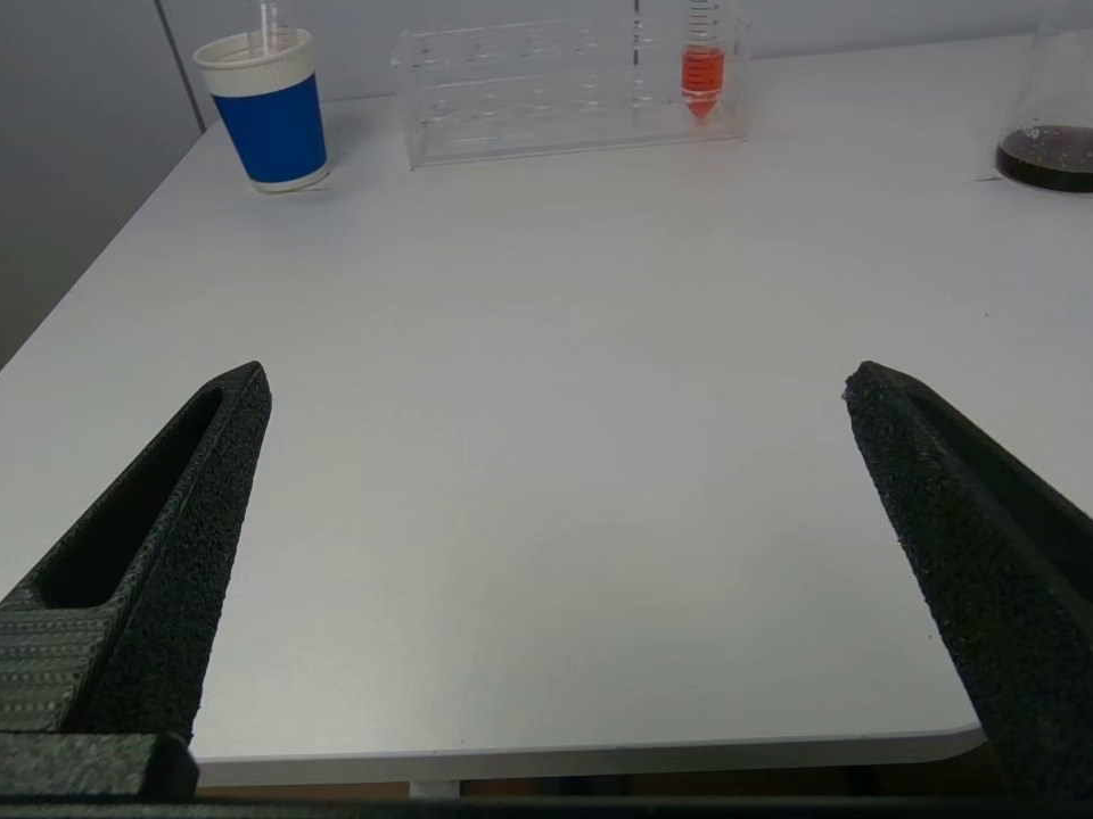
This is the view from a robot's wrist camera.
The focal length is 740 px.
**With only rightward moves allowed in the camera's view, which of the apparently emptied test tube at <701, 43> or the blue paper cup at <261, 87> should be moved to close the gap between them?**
The blue paper cup.

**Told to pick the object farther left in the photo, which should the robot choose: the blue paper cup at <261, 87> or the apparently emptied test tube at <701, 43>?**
The blue paper cup.

